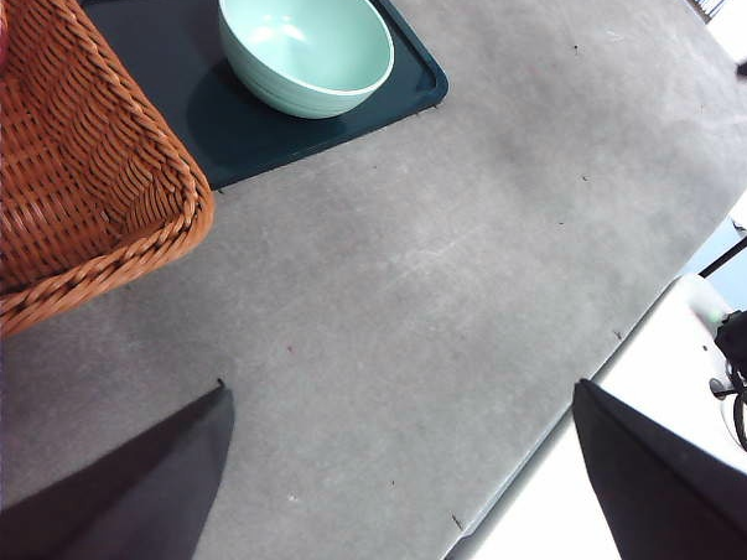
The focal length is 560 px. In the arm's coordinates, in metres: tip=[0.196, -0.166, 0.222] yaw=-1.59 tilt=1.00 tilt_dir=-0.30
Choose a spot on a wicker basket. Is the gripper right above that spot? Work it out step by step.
Wicker basket: at (105, 195)
Where the gripper would land: (243, 532)
Gap right in the image ≈ -0.103 m
Gap up in the image ≈ 0.155 m
Image right, in the arm's axes = (cos(yaw), sin(yaw)) = (cos(-1.59), sin(-1.59)) = (-0.019, -1.000)
Image up, in the arm's axes = (-sin(yaw), cos(yaw)) = (1.000, -0.019)
Move = gap right · image right + gap up · image up = -0.103 · (-0.019, -1.000) + 0.155 · (1.000, -0.019) = (0.157, 0.100) m
Goal = tip + move = (0.196, -0.166) + (0.157, 0.100) = (0.353, -0.066) m
Length of the move = √(0.157² + 0.100²) = 0.186 m
Lined up (within 0.02 m)? 0.186 ≥ 0.02, so no
